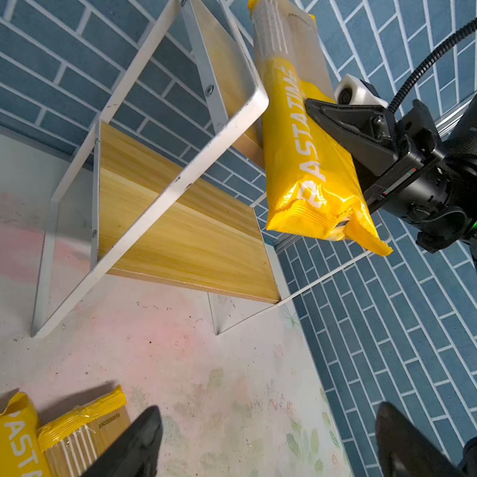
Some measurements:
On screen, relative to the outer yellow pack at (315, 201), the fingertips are lower.
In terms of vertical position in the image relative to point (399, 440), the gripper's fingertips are further up.
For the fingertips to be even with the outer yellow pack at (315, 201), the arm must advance 9.9 cm.
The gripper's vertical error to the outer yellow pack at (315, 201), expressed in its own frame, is 4.5 cm up.
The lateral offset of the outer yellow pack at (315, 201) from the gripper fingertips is 3.1 cm right.
